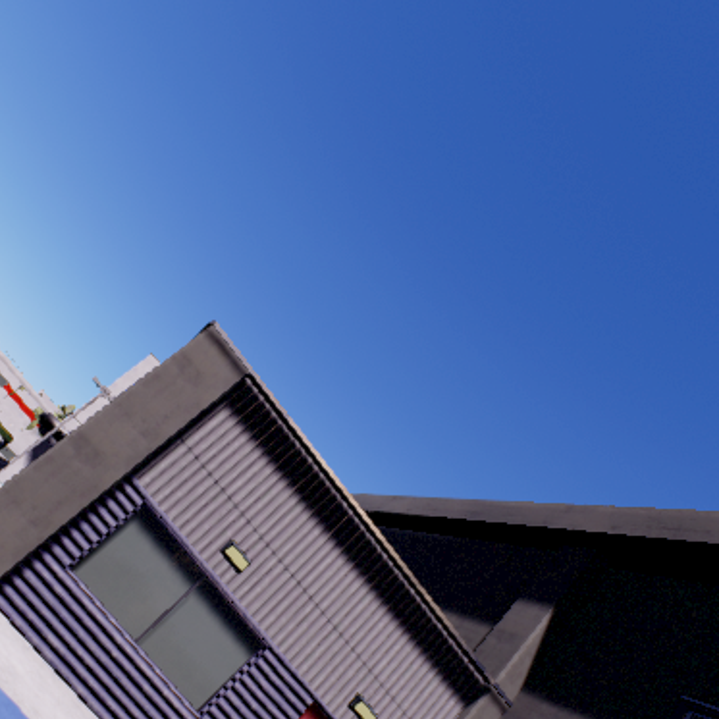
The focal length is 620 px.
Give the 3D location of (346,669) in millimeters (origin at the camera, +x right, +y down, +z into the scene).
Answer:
(-262, 5179, 9852)

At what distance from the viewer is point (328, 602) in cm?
992

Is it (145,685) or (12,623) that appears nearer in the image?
(12,623)

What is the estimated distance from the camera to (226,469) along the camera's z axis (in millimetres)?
9501

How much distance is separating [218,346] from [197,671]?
5.08 metres

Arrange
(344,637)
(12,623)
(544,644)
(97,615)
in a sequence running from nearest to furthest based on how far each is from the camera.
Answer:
(12,623) < (97,615) < (344,637) < (544,644)

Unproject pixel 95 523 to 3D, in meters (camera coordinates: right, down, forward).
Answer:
(-3.90, 2.42, 8.39)

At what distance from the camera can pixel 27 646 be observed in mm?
7480

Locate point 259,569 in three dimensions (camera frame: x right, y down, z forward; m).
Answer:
(-1.64, 3.39, 9.46)

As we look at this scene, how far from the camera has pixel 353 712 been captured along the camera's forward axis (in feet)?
31.8

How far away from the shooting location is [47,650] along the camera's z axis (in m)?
7.76

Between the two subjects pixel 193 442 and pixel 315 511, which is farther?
pixel 315 511

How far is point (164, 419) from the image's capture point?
29.4 feet

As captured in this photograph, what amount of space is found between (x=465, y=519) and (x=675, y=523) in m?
5.28

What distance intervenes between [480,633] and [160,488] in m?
7.58

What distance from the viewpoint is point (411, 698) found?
10.3 metres

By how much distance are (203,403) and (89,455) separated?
188 cm

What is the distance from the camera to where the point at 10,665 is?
20.1 feet

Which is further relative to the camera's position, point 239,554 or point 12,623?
point 239,554

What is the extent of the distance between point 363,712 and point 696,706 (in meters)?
4.82

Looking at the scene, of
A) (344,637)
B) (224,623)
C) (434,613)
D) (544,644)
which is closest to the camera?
(224,623)

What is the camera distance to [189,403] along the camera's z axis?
9.20 m

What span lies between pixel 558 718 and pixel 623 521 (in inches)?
150
